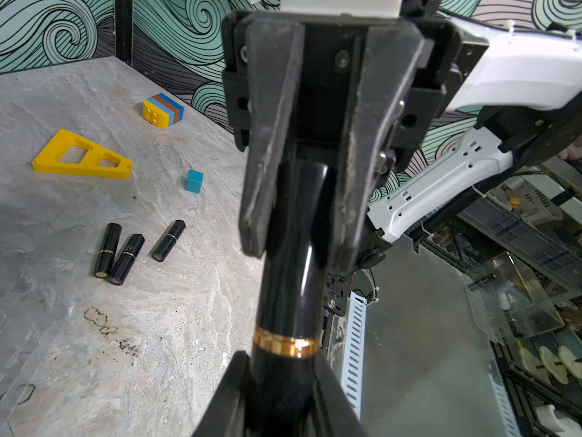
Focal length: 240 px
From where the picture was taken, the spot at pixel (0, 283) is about 0.272 m away.
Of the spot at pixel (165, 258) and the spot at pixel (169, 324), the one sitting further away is the spot at pixel (165, 258).
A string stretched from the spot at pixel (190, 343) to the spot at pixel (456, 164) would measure 0.440 m.
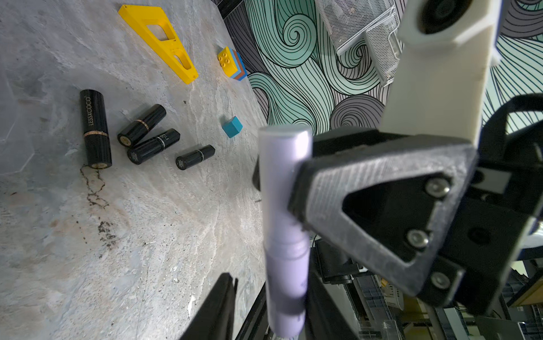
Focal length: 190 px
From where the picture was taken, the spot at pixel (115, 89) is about 0.250 m away.
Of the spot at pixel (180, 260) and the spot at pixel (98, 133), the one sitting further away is the spot at pixel (180, 260).
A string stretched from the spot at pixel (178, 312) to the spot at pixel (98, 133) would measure 0.206 m.
